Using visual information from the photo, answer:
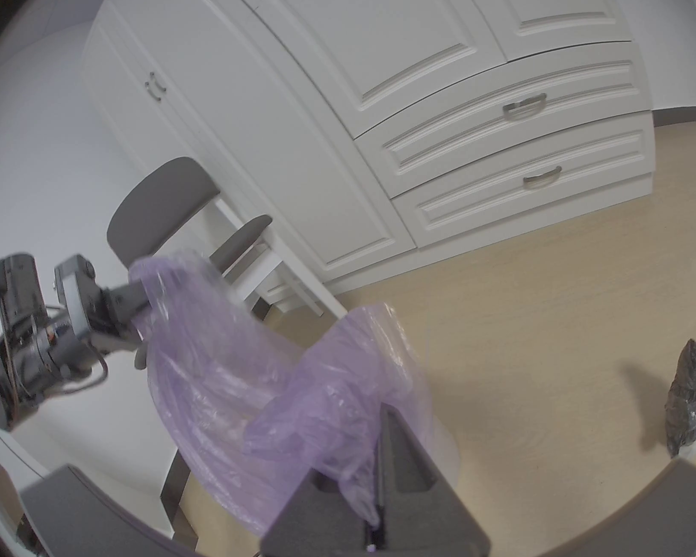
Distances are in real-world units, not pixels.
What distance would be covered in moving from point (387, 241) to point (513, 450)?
24.00 inches

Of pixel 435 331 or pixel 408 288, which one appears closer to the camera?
pixel 435 331

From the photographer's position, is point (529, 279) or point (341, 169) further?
point (341, 169)

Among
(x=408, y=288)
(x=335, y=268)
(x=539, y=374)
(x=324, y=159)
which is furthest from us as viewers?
(x=335, y=268)

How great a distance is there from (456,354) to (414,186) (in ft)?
1.392

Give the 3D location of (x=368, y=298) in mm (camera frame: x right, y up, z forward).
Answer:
(74, -72, 786)

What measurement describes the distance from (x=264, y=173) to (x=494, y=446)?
33.65 inches

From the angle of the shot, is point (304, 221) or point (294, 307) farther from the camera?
point (294, 307)

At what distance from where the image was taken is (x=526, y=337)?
0.349m

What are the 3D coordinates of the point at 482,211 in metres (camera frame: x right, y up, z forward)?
(0.359, 0.187, 0.524)

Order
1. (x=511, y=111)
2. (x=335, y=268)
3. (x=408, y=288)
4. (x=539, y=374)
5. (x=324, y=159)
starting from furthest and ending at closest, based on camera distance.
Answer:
(x=335, y=268)
(x=408, y=288)
(x=324, y=159)
(x=511, y=111)
(x=539, y=374)

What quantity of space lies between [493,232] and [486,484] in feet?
1.998

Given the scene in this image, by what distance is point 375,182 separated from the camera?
22.23 inches

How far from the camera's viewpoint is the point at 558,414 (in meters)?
0.220

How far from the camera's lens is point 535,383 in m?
0.282

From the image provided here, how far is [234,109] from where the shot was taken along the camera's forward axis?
504 millimetres

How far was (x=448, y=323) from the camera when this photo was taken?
1.638 ft

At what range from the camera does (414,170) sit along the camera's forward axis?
0.511 metres

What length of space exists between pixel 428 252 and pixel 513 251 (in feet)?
0.842

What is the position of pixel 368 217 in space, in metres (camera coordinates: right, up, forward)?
(0.059, 0.179, 0.645)

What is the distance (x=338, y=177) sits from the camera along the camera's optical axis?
584 mm

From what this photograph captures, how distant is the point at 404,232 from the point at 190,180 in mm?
690

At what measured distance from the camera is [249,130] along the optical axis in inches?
21.34
